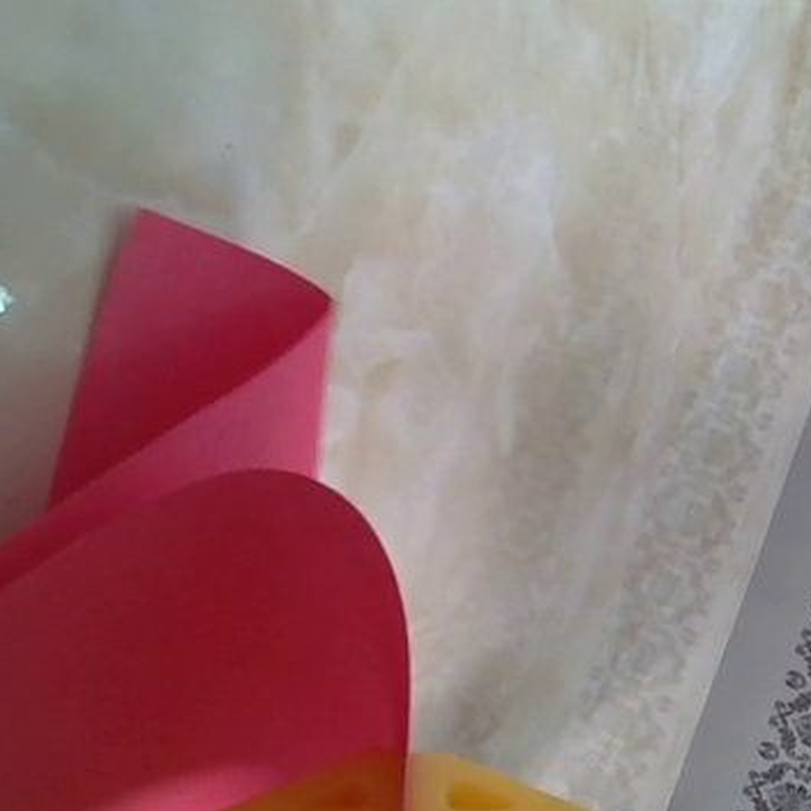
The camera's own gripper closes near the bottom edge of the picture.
Determine the displacement, expressed in the gripper frame, that brings the fingertips to the paper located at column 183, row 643. Answer in mm. Format: JSON Count left and up and forward as positive.
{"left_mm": 25, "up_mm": 10, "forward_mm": 12}
